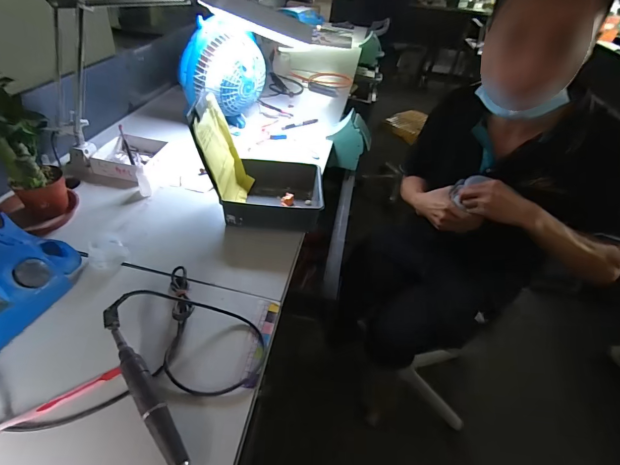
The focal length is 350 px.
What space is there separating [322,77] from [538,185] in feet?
2.96

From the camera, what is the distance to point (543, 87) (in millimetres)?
633

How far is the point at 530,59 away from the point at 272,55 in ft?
3.24

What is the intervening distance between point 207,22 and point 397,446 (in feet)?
4.23

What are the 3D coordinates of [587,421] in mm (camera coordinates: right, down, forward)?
(1031, 708, 1427)

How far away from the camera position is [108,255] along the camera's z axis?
0.50 metres

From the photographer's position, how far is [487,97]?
688 mm

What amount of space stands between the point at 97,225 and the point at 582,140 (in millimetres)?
903

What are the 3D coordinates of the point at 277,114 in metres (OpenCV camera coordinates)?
(-0.101, -0.345, 1.027)

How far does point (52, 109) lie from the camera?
2.025ft

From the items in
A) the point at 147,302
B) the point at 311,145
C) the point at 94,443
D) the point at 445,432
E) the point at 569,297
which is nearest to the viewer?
the point at 94,443

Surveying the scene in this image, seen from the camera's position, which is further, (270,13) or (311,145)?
(311,145)

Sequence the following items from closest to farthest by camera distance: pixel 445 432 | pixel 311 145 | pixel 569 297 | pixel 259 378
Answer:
pixel 259 378
pixel 311 145
pixel 445 432
pixel 569 297

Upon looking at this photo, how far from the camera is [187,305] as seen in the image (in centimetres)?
46.7

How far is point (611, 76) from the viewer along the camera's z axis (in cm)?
161.1

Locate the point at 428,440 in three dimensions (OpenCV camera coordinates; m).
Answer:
(0.380, 0.678, 1.190)

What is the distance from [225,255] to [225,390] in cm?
22.6

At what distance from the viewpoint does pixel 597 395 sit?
57.63 inches

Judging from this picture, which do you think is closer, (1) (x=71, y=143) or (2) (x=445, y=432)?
(1) (x=71, y=143)

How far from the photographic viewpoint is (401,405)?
116.4cm

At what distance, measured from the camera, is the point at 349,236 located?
1.07 m

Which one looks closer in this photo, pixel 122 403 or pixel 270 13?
pixel 122 403

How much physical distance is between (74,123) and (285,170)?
438mm
